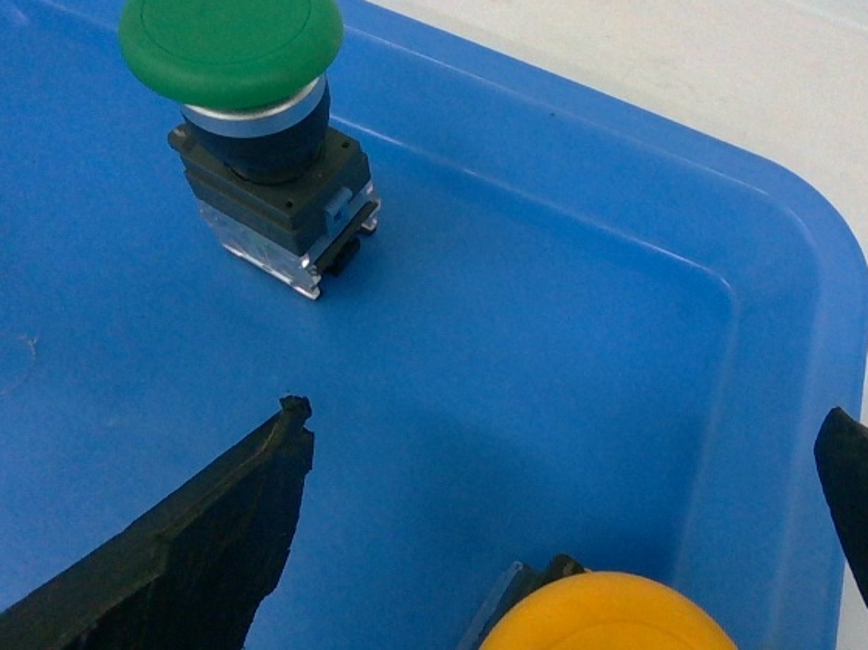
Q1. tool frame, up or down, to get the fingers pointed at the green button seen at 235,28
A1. The gripper should go up.

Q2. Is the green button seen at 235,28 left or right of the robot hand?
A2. Confirmed: left.

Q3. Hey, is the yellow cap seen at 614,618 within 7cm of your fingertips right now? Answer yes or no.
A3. yes

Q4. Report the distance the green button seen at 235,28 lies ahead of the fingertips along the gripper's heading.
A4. Roughly 4.4cm.

